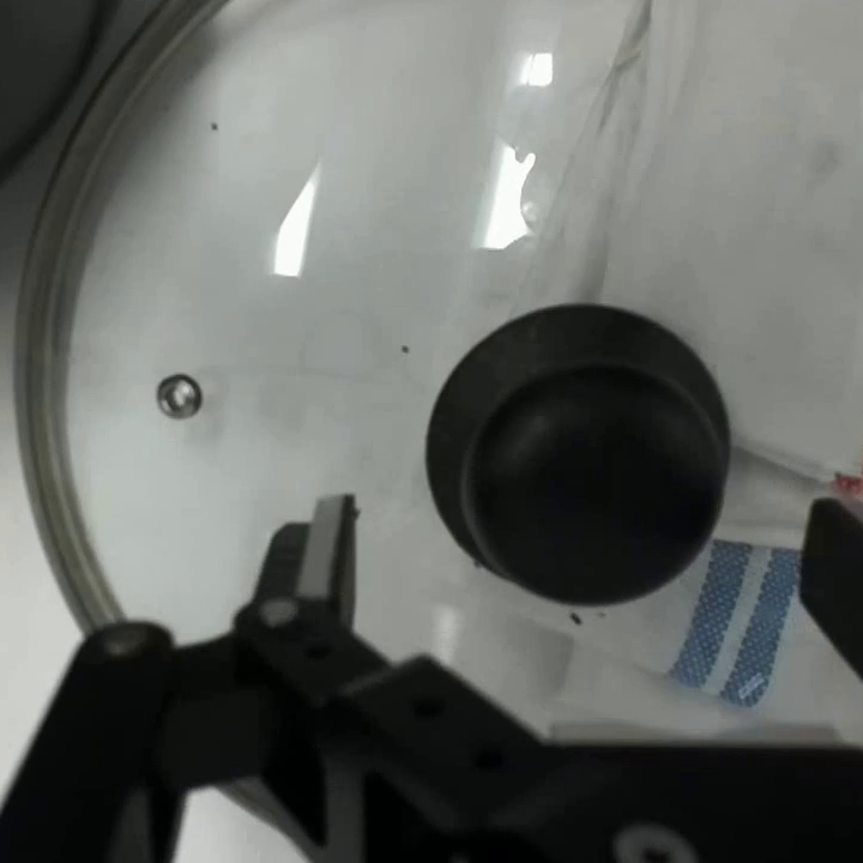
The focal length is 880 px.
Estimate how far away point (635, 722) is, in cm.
21.8
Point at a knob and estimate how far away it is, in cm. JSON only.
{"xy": [597, 478], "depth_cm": 16.0}
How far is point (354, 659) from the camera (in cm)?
10.8
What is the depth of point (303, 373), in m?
0.214
